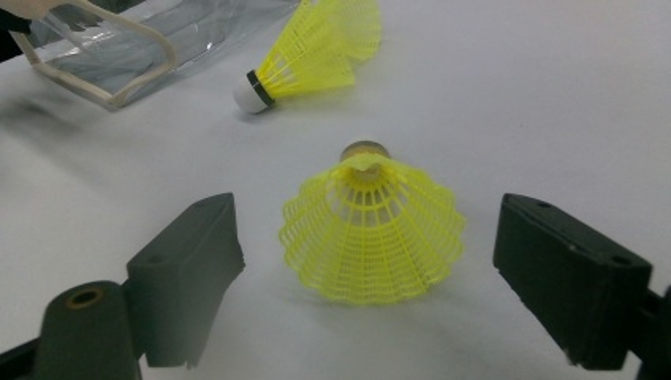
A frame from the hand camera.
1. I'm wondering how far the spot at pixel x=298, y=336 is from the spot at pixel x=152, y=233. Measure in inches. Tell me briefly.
Approximately 4.1 in.
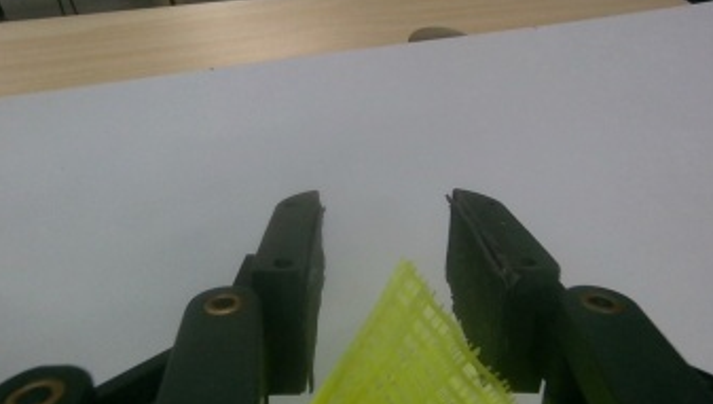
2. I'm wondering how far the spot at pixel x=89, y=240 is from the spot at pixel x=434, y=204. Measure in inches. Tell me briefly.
Approximately 5.1 in.
